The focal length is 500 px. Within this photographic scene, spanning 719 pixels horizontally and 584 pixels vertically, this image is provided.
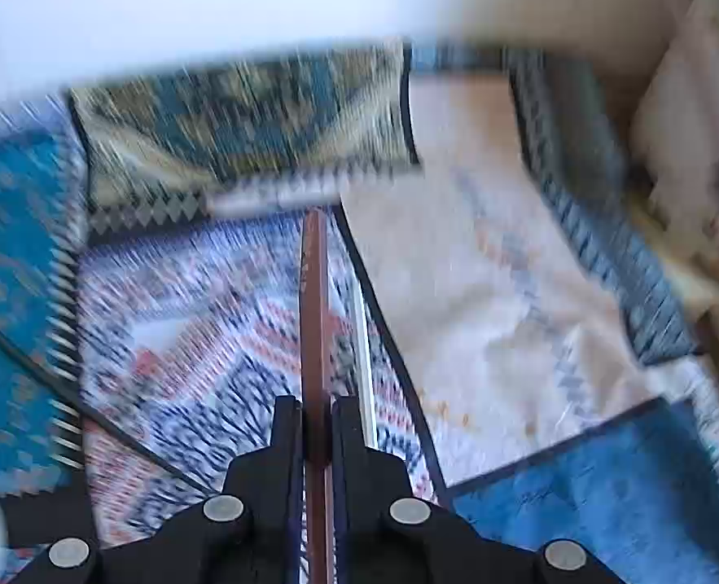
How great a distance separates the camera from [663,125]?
34.8 centimetres

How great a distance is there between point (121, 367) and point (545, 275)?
27.1cm

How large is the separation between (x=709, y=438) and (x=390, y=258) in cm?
25.8

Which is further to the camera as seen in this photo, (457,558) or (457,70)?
(457,70)

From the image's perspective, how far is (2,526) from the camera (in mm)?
183

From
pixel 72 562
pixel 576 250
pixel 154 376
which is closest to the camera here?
pixel 72 562

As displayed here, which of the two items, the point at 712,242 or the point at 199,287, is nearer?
the point at 199,287

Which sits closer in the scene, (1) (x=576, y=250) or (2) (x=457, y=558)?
(2) (x=457, y=558)

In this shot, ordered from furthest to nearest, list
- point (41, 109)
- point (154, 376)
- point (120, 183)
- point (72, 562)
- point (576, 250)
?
point (576, 250), point (120, 183), point (41, 109), point (154, 376), point (72, 562)

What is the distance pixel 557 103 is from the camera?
1.220 ft

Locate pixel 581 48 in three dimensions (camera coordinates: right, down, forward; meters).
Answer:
(0.205, -0.218, 0.383)

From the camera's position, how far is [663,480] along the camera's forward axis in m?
0.252

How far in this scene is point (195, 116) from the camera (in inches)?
12.69

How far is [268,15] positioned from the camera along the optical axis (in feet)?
0.960

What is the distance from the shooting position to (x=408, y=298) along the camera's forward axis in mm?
298

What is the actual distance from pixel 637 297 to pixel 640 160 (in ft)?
0.425

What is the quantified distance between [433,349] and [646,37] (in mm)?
382

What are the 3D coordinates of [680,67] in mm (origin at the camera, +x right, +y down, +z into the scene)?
(264, -179, 314)

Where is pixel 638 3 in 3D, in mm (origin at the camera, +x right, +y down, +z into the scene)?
(261, -259, 348)

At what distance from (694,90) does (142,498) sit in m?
0.455

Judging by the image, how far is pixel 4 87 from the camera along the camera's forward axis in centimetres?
25.9

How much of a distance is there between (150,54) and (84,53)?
0.046m

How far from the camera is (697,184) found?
323mm
